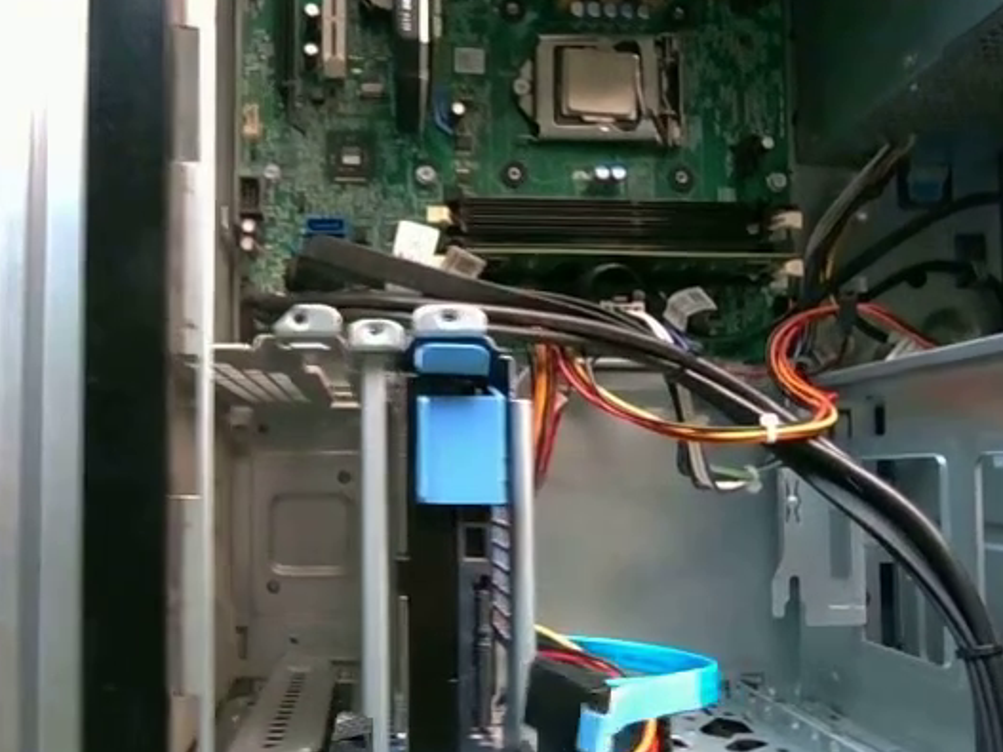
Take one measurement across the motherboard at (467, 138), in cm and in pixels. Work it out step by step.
Real span ≈ 24.3 cm
Edges: (240, 138), (788, 138)
Span in the image = 788 - 240 = 548 px
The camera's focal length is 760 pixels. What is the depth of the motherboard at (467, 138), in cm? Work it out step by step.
Distance = focal length * real span / span in the image = 760 * 24.3 / 548 = 33.7 cm
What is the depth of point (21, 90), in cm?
33.9
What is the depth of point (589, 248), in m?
0.295
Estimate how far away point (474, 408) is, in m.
0.182
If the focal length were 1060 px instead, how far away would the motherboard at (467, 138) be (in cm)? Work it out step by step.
Distance = focal length * real span / span in the image = 1060 * 24.3 / 548 = 47.0 cm
